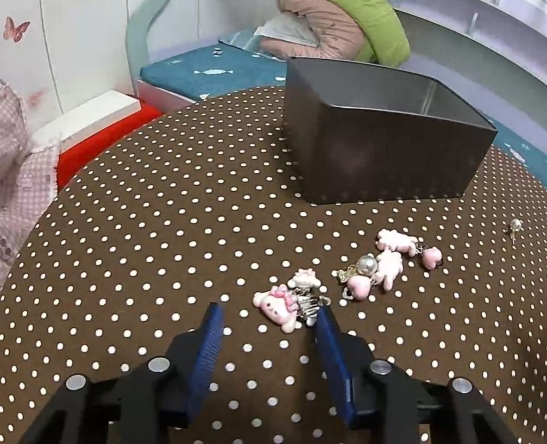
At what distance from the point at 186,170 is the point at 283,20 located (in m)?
1.359

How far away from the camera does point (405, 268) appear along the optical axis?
0.495 feet

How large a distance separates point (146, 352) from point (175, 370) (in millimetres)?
53

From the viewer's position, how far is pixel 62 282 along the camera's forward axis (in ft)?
0.419

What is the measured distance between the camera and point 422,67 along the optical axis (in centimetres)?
130.2

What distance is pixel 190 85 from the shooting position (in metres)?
0.978

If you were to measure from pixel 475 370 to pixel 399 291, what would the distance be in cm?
6.6

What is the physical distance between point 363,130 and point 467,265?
0.111m

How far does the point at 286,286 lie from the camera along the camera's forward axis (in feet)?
0.455

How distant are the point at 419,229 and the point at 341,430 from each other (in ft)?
0.439

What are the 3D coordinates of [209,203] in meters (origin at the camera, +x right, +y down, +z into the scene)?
(-0.040, -0.012, 0.175)

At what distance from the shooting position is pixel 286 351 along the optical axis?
11.7 cm

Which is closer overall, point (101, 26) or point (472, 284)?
point (472, 284)

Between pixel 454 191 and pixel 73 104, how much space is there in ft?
4.641

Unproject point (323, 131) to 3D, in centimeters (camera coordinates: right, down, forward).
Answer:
(2.6, -4.8, 14.4)

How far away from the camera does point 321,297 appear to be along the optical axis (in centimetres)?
13.5

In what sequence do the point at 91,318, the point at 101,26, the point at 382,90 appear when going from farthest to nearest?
the point at 101,26 → the point at 382,90 → the point at 91,318

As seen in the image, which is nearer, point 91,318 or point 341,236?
point 91,318

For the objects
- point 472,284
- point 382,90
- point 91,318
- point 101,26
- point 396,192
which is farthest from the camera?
point 101,26

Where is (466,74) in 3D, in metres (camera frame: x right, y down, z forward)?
(1.055, -0.830, 1.136)

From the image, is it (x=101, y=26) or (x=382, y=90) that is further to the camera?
(x=101, y=26)

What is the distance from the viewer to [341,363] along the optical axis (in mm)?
75

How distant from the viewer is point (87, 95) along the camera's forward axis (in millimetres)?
1015
